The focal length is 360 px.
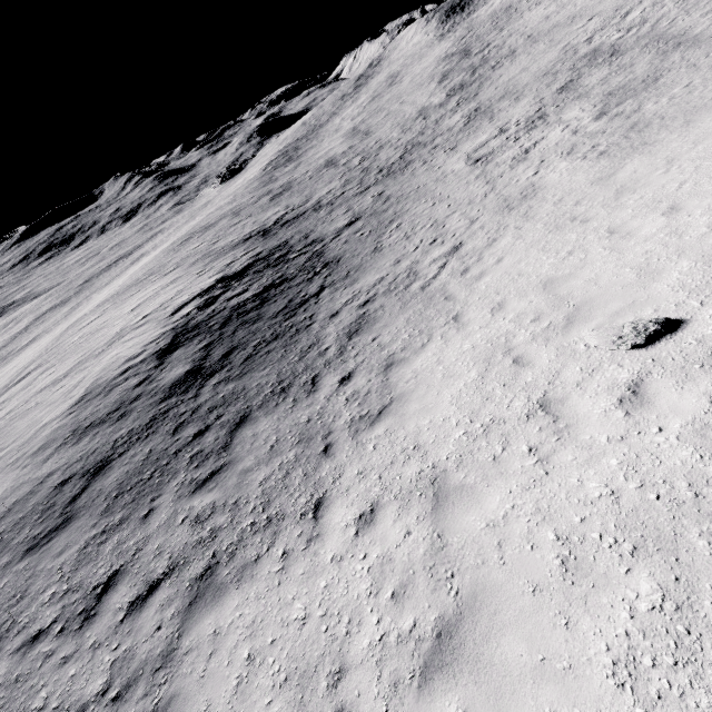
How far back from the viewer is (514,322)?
7848mm

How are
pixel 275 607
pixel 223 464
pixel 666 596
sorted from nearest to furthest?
pixel 666 596 → pixel 275 607 → pixel 223 464

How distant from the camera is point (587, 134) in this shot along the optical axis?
50.5 ft

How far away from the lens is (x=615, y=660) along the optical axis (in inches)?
119

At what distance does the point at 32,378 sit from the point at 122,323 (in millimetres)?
5828

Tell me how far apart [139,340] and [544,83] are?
1321 inches

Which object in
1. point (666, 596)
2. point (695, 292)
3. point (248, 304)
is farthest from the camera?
point (248, 304)

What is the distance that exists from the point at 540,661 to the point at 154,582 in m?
6.03

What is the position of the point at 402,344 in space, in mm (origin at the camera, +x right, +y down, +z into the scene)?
(1227, -310, 9461)

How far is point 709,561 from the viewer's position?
10.6 feet

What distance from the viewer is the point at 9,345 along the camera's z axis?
53312 millimetres

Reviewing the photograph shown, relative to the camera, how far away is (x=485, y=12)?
203ft

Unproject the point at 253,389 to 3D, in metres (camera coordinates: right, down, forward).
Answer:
(-3.00, 0.99, 10.38)

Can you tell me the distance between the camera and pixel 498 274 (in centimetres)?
1006

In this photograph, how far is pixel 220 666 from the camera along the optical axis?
463 cm

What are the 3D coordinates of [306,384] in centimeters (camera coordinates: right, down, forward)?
(-135, 77, 972)

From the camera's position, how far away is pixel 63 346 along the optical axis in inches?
935

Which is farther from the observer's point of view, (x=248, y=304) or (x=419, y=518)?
(x=248, y=304)

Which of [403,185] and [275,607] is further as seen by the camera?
[403,185]

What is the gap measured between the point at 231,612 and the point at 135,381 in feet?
35.7

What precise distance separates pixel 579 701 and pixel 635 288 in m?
6.41

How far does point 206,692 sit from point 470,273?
10.9 metres
